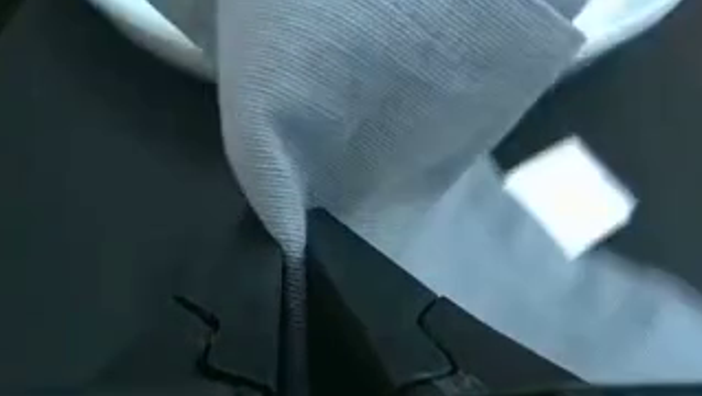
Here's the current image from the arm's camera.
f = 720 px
Point (546, 113) is more remote from the camera than point (236, 196) by 3.4 cm.
The distance from the camera to point (119, 260) is 18.5 cm.
When point (467, 331) and point (654, 93) are compared by distance to the camera, the closer is point (467, 331).
In terms of distance to the camera, between point (370, 69) and point (656, 102) the larger belongs to point (656, 102).
Measured point to point, point (370, 69) and point (119, 260) are 10.4 cm apart.
